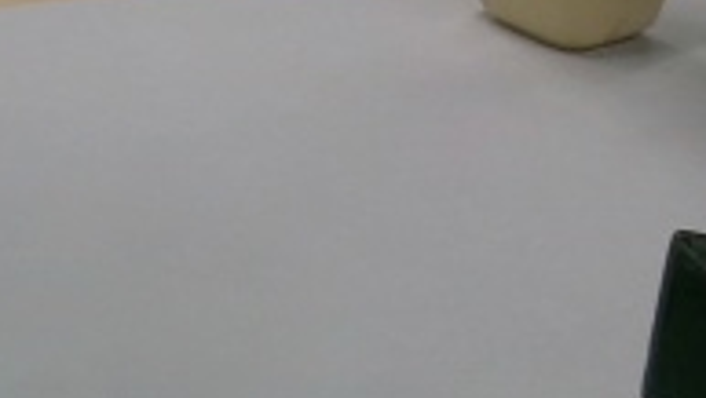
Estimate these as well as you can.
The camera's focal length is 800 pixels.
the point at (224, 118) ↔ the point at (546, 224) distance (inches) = 5.6
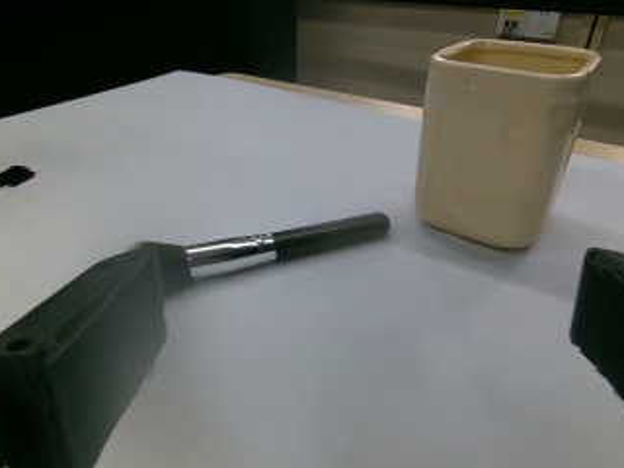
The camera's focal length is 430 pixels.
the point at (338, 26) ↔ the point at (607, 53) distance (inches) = 36.5
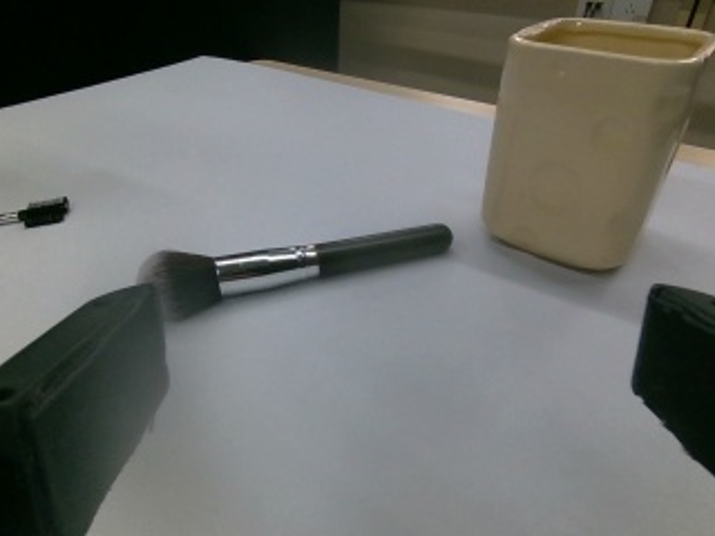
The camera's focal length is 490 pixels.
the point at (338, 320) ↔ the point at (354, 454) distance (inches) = 2.8
